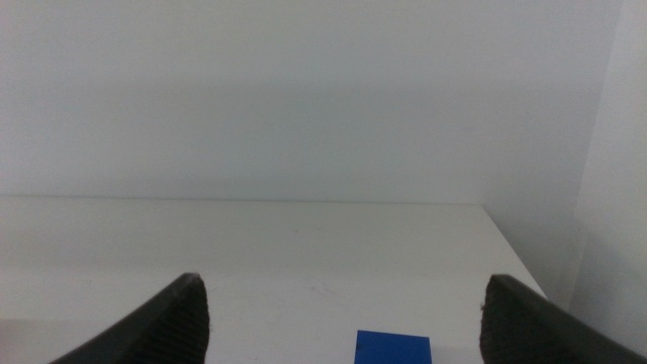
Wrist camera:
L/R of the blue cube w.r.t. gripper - right
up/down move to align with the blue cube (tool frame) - down 15.1 centimetres
